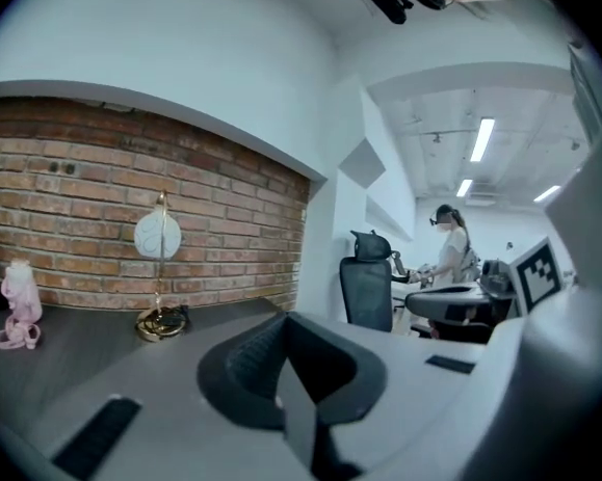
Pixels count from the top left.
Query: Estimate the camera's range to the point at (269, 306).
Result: approx. 25.6 inches
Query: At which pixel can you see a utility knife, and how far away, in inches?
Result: no utility knife in view
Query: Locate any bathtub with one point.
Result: not found
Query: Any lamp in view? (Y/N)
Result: Y
